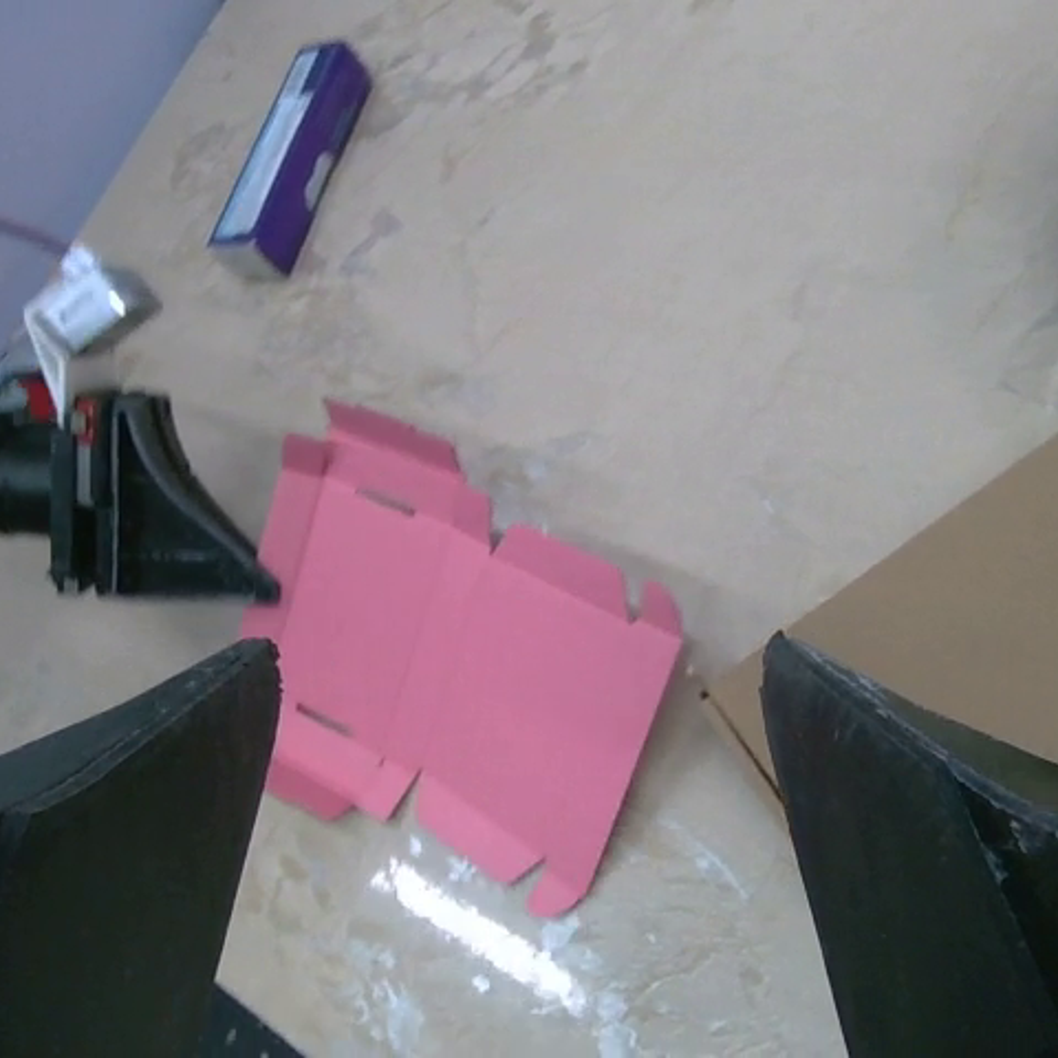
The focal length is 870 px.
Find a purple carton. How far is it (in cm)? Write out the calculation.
Location: (258, 232)
Endpoints: (257, 141), (329, 175)
Span in the image = sqrt((329 - 257)**2 + (175 - 141)**2) = 80 px
Physical span ~ 5.6 cm
Distance = focal length * physical span / span in the image = 870 * 5.6 / 80 = 60.9 cm
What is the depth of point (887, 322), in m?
0.42
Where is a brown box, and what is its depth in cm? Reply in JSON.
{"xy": [1043, 616], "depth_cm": 30.1}
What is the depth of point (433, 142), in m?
0.61
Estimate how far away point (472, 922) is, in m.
0.40
